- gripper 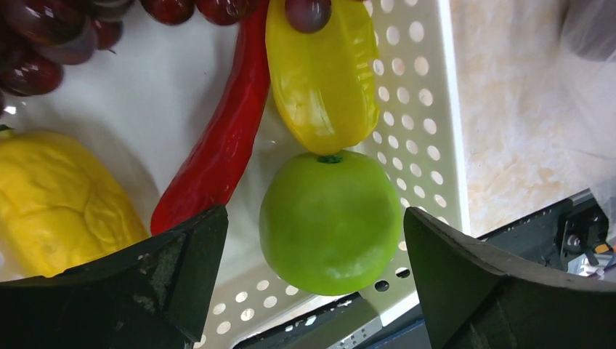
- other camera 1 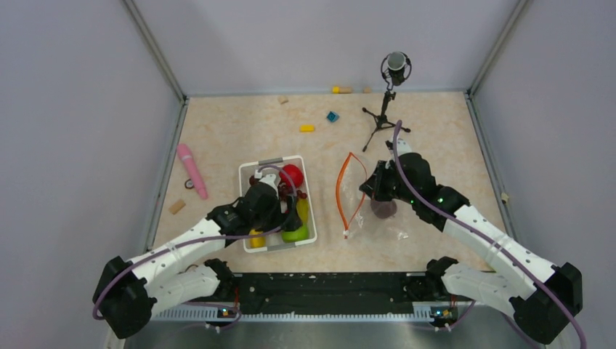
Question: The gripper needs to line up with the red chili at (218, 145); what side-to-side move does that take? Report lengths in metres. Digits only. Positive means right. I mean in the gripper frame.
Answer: -0.046

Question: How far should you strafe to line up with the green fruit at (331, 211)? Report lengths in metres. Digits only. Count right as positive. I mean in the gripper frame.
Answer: 0.008

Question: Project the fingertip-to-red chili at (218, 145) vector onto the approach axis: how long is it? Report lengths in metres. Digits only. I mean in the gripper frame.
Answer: 0.027

